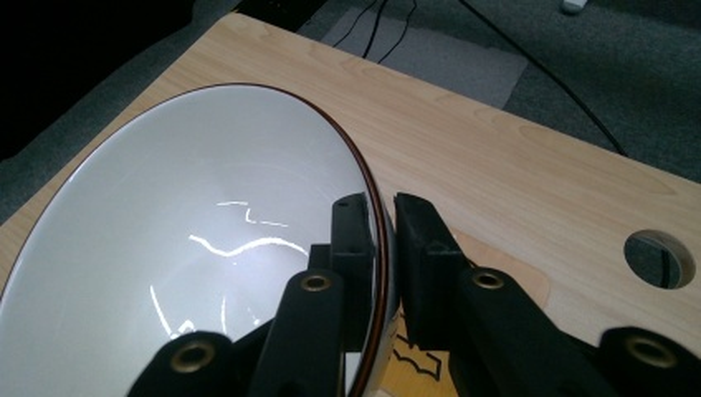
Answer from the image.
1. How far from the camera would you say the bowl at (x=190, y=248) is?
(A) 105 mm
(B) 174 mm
(B)
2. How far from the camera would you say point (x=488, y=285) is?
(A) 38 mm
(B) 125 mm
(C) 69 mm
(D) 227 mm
(C)
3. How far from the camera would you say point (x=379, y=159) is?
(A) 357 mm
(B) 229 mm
(A)
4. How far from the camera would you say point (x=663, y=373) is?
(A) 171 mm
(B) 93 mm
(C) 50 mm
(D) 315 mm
(C)
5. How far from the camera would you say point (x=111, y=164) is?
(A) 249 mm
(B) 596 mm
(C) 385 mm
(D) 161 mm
(D)
